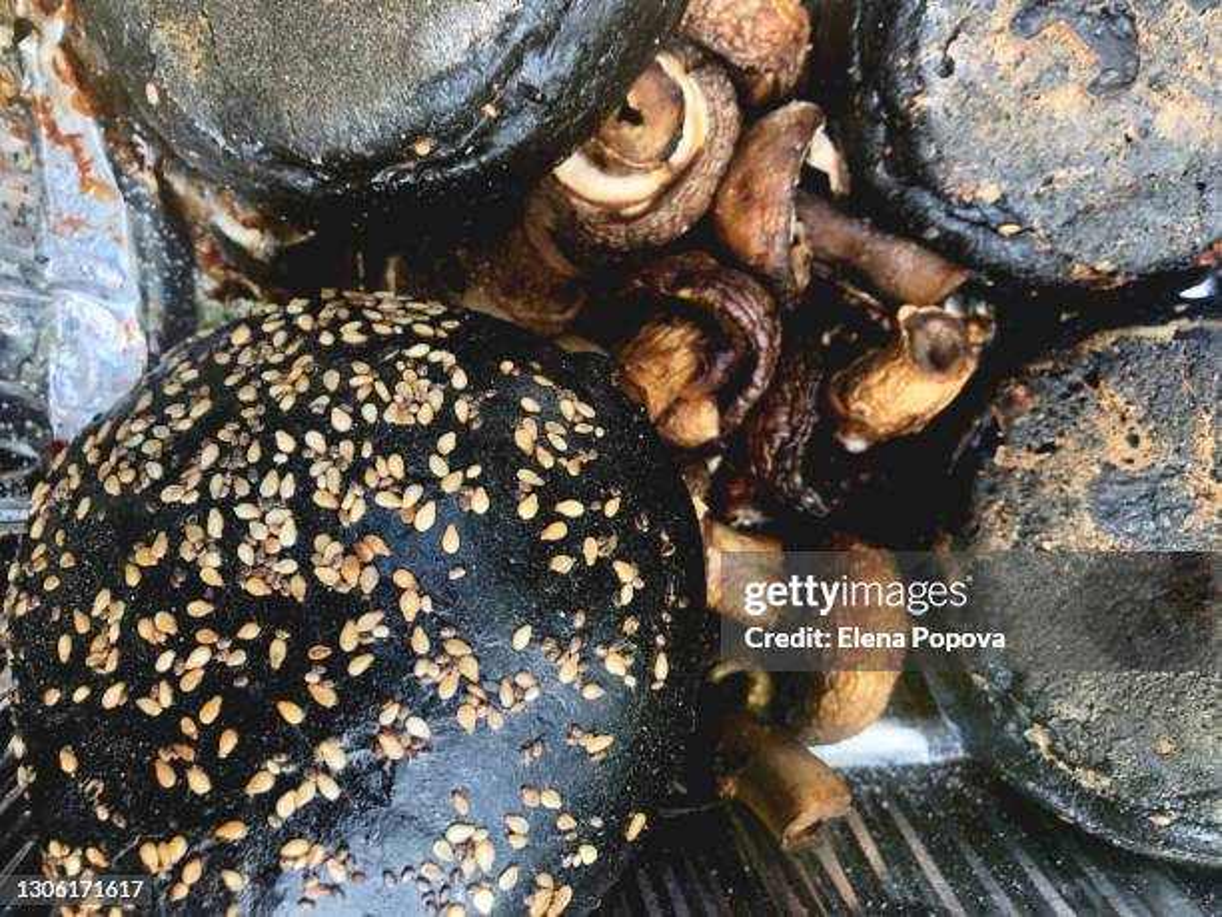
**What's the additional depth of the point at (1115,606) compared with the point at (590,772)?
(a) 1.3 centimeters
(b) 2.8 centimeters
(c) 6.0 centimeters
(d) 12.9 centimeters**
(b)

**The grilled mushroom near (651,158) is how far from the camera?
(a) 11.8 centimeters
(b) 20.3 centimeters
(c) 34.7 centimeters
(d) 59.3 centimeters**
(b)

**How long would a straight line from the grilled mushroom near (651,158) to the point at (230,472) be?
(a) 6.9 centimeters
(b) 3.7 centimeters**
(a)

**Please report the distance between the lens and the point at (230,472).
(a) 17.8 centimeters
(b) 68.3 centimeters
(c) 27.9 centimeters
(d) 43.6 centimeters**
(a)

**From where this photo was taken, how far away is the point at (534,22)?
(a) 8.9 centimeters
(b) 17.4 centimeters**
(b)

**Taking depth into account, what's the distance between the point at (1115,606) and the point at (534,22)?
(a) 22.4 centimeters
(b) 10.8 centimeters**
(b)

